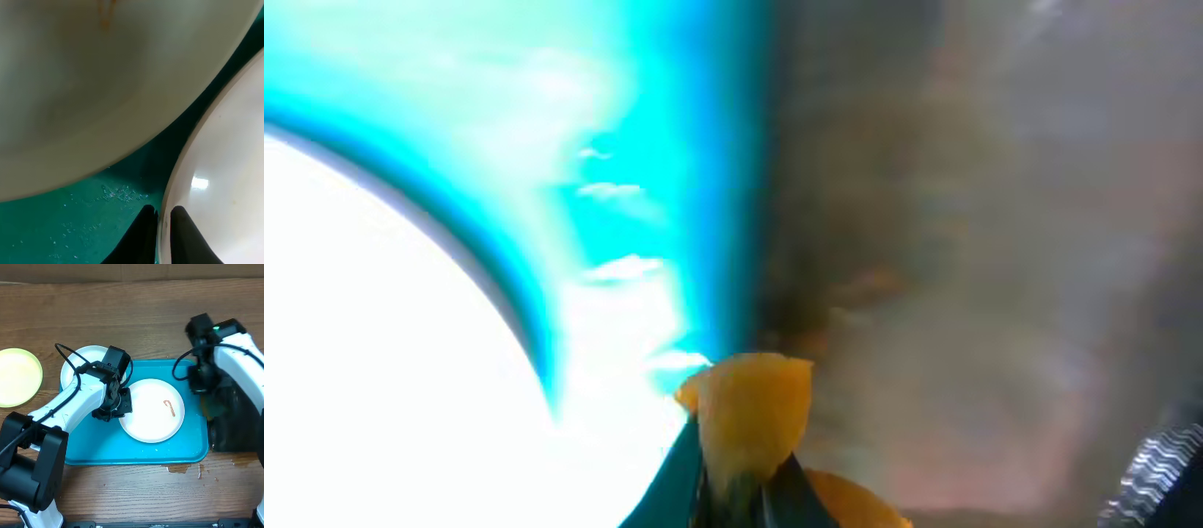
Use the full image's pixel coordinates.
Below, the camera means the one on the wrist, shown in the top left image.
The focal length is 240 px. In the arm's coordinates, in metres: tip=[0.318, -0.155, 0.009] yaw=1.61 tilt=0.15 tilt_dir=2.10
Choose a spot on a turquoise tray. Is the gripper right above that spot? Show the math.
Turquoise tray: pixel (75, 220)
Going straight down, the gripper lands at: (160, 212)
Error right in the picture ≈ -0.037 m
Error up in the picture ≈ -0.009 m
Picture right, in the arm's axes = (cos(yaw), sin(yaw)) = (cos(1.61), sin(1.61)) = (-0.039, 0.999)
Picture up, in the arm's axes = (-sin(yaw), cos(yaw)) = (-0.999, -0.039)
Move = error right · picture right + error up · picture up = -0.037 · (-0.039, 0.999) + (-0.009) · (-0.999, -0.039) = (0.010, -0.037) m
New position = tip + move = (0.318, -0.155) + (0.010, -0.037) = (0.328, -0.192) m
Distance to move = √(0.010² + (-0.037)²) = 0.038 m
Lined up (within 0.02 m)? 0.038 ≥ 0.02, so no
